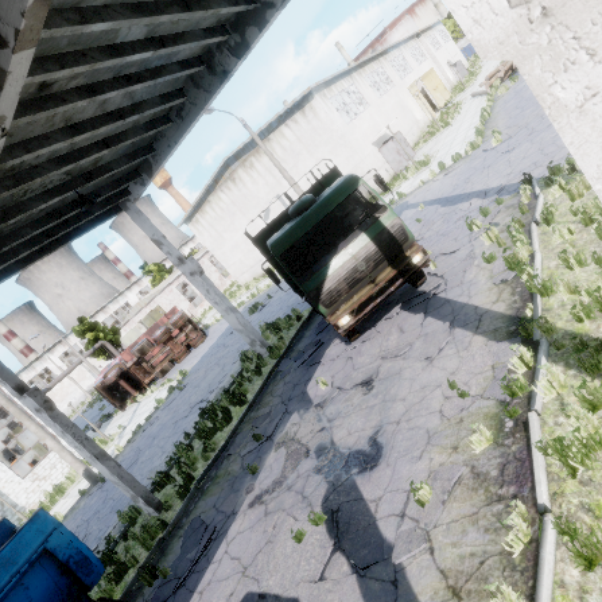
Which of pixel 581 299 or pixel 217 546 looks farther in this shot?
pixel 217 546

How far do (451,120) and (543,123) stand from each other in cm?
1926

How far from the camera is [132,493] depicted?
11.8m

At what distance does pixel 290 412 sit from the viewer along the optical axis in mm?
11410

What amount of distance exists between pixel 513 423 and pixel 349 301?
520cm

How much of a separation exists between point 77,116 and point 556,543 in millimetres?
10912

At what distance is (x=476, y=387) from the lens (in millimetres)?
7166

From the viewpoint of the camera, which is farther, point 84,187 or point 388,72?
point 388,72

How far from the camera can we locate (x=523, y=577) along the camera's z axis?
4.38m

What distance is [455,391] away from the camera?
7.35 m

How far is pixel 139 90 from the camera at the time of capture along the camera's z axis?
1044 centimetres

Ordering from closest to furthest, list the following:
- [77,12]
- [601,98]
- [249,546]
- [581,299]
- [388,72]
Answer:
1. [601,98]
2. [77,12]
3. [581,299]
4. [249,546]
5. [388,72]

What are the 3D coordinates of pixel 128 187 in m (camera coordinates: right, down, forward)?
(-6.06, -3.96, 15.11)

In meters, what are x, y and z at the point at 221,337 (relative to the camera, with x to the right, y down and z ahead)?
(-5.21, 2.40, 28.11)

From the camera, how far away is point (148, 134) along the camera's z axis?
12.1 meters

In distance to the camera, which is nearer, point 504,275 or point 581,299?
point 581,299

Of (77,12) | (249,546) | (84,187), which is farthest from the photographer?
(84,187)

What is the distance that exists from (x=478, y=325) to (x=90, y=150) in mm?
9811

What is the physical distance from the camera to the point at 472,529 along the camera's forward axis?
5.17 metres

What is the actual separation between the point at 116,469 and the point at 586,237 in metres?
12.5

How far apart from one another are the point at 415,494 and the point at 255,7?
35.6 ft

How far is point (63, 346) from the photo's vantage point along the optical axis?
68388 mm

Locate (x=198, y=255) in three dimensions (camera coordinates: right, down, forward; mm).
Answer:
(-12640, -5609, 53034)
